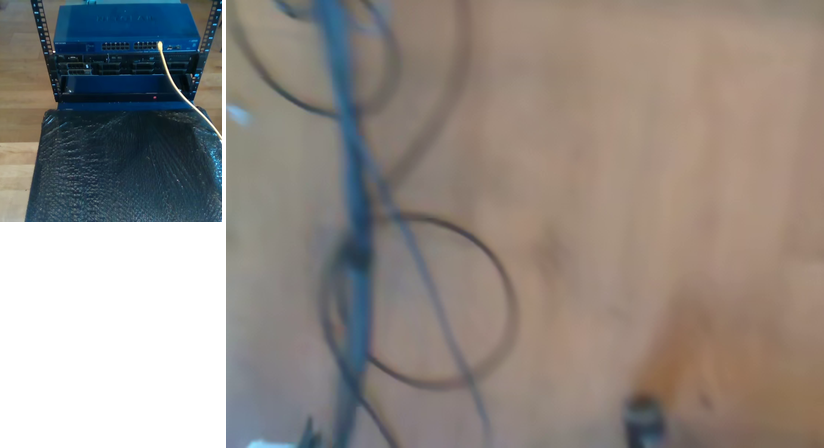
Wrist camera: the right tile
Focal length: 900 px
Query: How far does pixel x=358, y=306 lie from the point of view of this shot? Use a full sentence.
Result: Pixel x=358, y=306 appears at a camera distance of 36.1 centimeters.
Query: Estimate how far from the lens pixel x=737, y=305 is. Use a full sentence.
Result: Looking through the camera, pixel x=737, y=305 is about 35.3 centimeters away.
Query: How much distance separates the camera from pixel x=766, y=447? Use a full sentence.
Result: The distance between the lens and pixel x=766, y=447 is 37.1 centimeters.
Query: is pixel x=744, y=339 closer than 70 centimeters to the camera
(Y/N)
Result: Y
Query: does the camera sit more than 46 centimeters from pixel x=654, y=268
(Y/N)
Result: N
